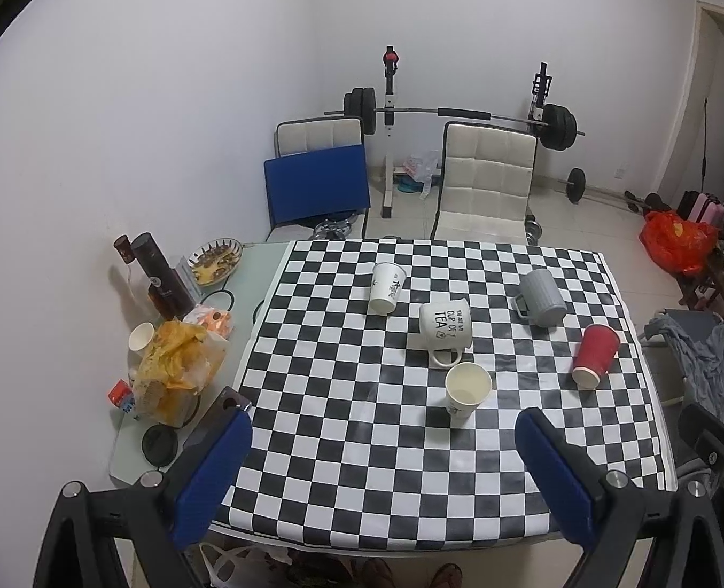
| the point at x=487, y=445 depth (from camera) | 48.0 cm |
| the point at x=616, y=280 depth | 162.9 cm |
| measured depth of the point at x=269, y=209 | 141.8 cm |
| the point at x=260, y=93 observed depth | 115.7 cm |
| the point at x=174, y=376 ↔ the point at x=260, y=93 distance | 121.8 cm |
| more remote of the point at x=174, y=376 and the point at x=196, y=110 | The point at x=196, y=110 |
